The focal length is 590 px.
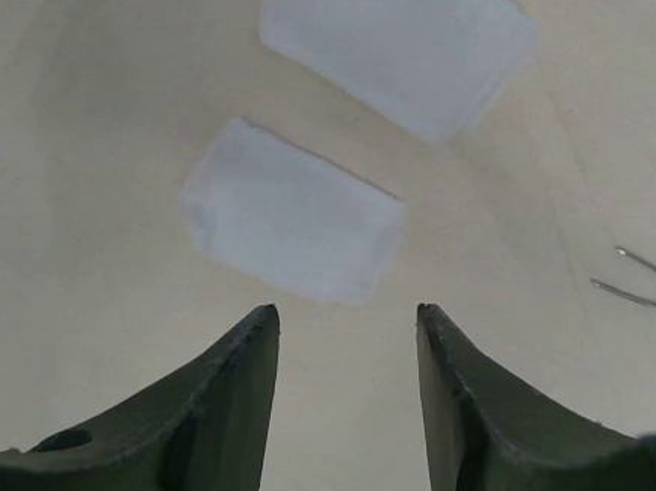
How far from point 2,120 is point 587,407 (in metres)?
0.24

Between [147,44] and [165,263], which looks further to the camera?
[165,263]

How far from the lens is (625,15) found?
16.8cm

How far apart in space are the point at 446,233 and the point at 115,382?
14.1 cm

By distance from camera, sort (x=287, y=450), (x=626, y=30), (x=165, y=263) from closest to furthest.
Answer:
(x=626, y=30)
(x=165, y=263)
(x=287, y=450)

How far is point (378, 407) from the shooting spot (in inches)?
9.70

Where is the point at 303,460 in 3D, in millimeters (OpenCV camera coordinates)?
(-10, 93, 261)

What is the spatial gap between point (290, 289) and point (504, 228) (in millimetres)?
80

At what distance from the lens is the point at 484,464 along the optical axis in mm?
65

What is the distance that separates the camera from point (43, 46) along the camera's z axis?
0.17 metres

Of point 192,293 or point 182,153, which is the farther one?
point 192,293

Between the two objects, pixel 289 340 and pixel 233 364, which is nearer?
pixel 233 364

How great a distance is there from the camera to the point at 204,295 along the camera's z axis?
21.9cm

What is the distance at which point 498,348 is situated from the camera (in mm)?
231

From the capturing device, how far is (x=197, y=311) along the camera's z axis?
8.76 inches

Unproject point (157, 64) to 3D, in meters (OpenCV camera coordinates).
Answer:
(-0.050, -0.054, 0.177)

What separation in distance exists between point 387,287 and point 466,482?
5.57 inches

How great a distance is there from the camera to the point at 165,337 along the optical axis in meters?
0.23

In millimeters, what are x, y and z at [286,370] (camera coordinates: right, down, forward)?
(-16, 49, 237)

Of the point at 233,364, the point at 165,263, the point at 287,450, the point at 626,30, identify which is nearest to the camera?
the point at 233,364

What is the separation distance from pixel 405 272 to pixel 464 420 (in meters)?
0.14

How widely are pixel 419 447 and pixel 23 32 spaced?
21.4 centimetres

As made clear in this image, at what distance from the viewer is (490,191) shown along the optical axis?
0.20 m
